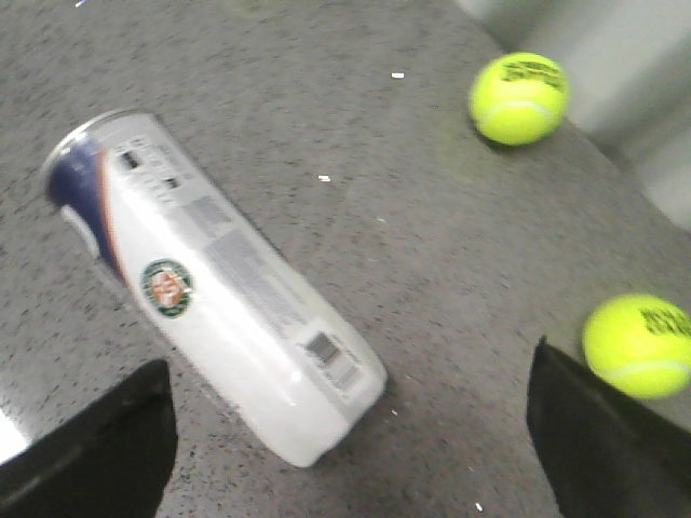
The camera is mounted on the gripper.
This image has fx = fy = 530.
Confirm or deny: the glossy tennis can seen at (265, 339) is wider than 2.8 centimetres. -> yes
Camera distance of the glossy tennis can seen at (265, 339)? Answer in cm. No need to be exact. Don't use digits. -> twenty-six centimetres
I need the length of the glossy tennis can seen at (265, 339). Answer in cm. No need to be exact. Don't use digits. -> twenty centimetres
